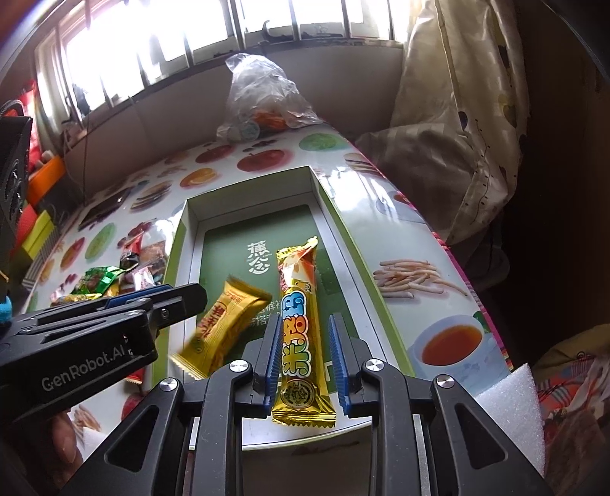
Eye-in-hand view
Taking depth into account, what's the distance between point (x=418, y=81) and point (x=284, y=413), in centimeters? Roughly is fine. 72 centimeters.
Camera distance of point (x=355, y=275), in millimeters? 180 millimeters.
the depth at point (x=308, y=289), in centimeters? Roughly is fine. 16 centimeters.
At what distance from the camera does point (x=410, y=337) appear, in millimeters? 142 millimeters.
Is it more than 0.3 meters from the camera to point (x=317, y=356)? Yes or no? No.
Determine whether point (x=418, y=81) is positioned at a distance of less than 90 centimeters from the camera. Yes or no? Yes.
